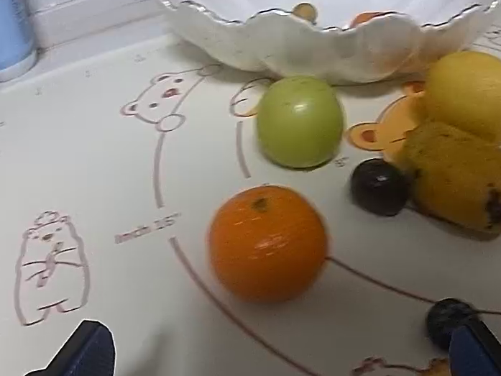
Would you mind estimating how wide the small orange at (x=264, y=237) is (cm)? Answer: 4.5 cm.
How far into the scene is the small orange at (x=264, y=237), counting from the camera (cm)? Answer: 15.7 cm.
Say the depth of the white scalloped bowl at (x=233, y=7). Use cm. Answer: 39.7 cm.
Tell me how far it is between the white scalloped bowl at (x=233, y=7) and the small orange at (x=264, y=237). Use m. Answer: 0.315 m.
